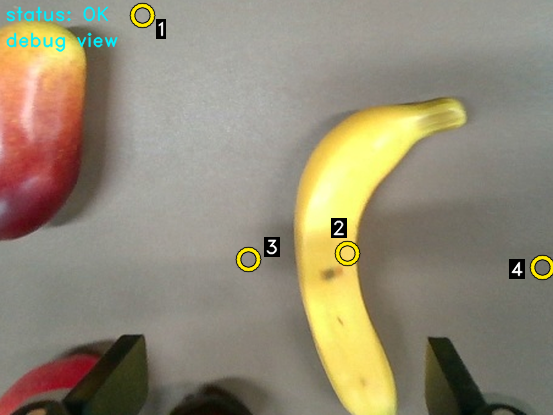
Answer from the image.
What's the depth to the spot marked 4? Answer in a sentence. Relative to the camera, the spot marked 4 sits at a depth of 266 millimeters.
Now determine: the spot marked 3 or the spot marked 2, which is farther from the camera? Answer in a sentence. Between the spot marked 3 and the spot marked 2, the greater distance from the camera belongs to the spot marked 3.
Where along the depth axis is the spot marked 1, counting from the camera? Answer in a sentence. From the look of it, the spot marked 1 is 270 millimeters from the camera.
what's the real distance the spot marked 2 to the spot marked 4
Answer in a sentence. Going straight from the spot marked 2 to the spot marked 4 covers 121 millimeters.
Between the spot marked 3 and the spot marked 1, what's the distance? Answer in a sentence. From the spot marked 3 to the spot marked 1 it is 154 millimeters.
